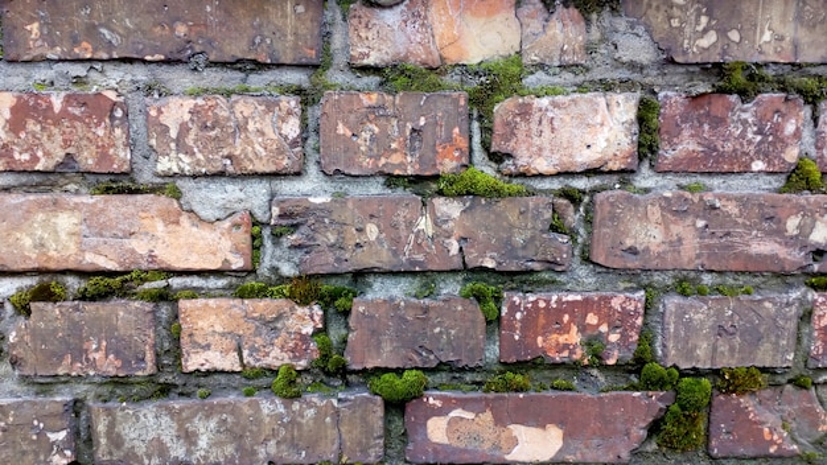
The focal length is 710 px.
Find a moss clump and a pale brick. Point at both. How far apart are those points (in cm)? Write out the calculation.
Moss clump: pixel (477, 185), depth: about 59.4 cm
Pale brick: pixel (226, 135), depth: about 58.4 cm
Offset in the image plane: about 21.3 cm
Depth offset = 59.4 - 58.4 = 1.0 cm
Total distance = sqrt(offset in the image plane^2 + depth offset^2) = sqrt(21.3^2 + 1.0^2) = 21.3 cm
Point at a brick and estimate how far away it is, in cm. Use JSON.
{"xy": [420, 233], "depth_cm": 59.5}
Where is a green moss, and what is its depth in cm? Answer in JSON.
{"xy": [399, 386], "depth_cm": 60.3}
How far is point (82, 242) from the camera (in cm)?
58.6
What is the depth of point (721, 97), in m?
0.602
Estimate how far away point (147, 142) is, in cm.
58.3
